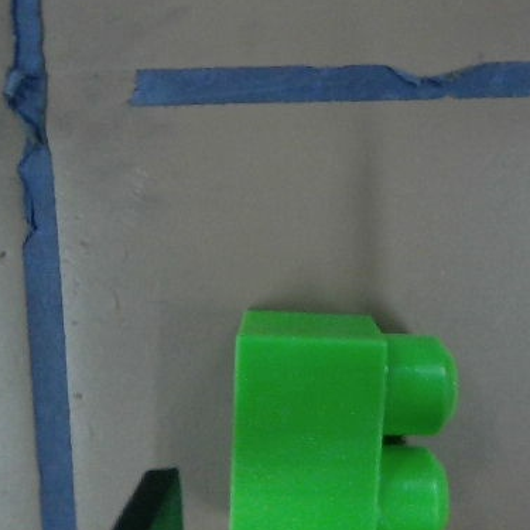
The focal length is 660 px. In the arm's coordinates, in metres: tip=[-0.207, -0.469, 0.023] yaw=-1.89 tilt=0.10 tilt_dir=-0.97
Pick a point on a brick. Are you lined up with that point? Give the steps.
Brick: at (311, 464)
Going straight down, the gripper lands at: (375, 474)
Error right in the image ≈ -0.016 m
Error up in the image ≈ 0.004 m
Image right, in the arm's axes = (cos(yaw), sin(yaw)) = (cos(-1.89), sin(-1.89)) = (-0.314, -0.949)
Image up, in the arm's axes = (-sin(yaw), cos(yaw)) = (0.949, -0.314)
Move = error right * image right + error up * image up = -0.016 * (-0.314, -0.949) + 0.004 * (0.949, -0.314) = (0.009, 0.014) m
Target = tip + move = (-0.207, -0.469) + (0.009, 0.014) = (-0.198, -0.455) m
Distance to move = sqrt(0.009^2 + 0.014^2) = 0.017 m
Lined up (within 0.02 m)? 0.017 < 0.02, so yes
